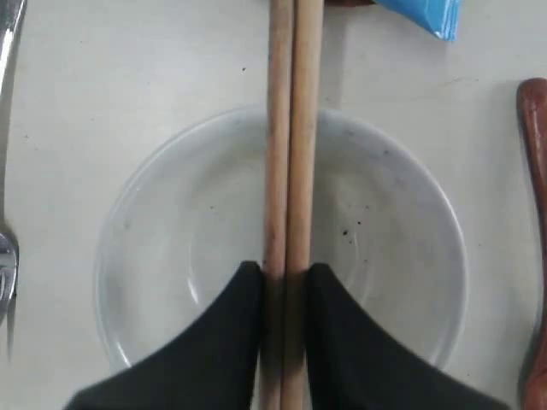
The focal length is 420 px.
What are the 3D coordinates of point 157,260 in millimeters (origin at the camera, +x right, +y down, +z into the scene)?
(-47, 30, 172)

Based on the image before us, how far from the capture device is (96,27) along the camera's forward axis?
18.7cm

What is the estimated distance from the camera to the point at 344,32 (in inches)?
7.44

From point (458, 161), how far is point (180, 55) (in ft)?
0.444

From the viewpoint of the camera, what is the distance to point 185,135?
0.141 m

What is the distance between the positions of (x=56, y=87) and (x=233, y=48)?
81 millimetres

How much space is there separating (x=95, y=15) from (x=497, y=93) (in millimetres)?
182

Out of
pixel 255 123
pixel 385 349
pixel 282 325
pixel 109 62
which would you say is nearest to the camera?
pixel 385 349

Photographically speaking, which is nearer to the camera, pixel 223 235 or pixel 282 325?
pixel 282 325

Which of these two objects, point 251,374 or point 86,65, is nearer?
point 251,374

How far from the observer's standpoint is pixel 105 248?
0.471 ft

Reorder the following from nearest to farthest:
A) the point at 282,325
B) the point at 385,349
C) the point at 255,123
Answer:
the point at 385,349, the point at 282,325, the point at 255,123

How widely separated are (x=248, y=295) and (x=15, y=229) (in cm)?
15.2

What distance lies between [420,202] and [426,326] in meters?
0.048

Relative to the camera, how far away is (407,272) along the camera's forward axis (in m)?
0.176

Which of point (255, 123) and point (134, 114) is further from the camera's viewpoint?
point (134, 114)

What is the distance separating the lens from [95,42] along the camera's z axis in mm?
188

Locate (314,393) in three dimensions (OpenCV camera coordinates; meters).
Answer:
(0.009, 0.047, 0.096)

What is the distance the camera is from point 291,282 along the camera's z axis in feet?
0.368

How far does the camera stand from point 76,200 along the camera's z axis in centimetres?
19.5

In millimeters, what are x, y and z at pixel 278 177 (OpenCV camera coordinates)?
(1, -3, 109)

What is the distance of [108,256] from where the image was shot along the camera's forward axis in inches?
5.68

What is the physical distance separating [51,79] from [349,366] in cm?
18.2
